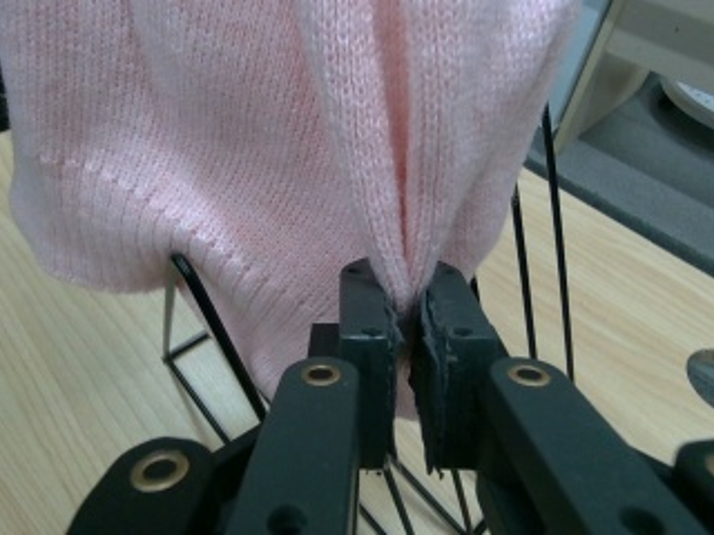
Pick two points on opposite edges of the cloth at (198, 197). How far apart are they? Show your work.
Real size: about 13.0 cm
Opposite edges: (12, 197), (509, 197)
Apparent size = 509 - 12 = 497 px
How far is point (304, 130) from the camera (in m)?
0.10
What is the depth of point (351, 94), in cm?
8.1
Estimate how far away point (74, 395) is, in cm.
28.0
